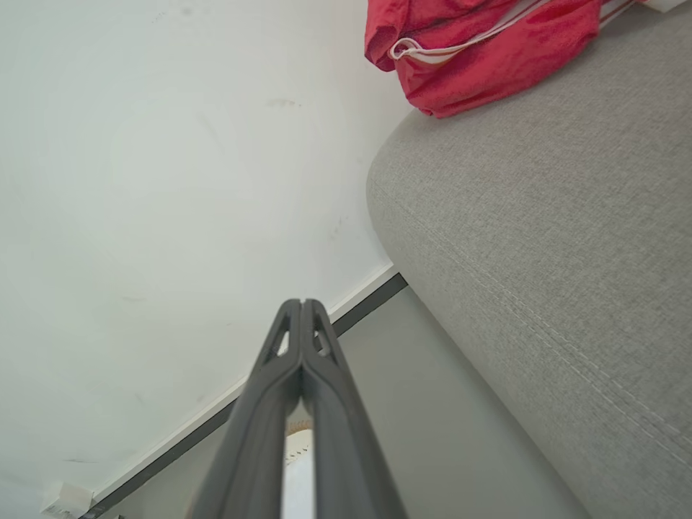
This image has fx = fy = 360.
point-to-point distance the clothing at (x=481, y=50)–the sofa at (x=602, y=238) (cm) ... 18
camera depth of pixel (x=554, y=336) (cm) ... 20
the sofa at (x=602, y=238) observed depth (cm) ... 20
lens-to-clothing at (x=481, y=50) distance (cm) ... 29
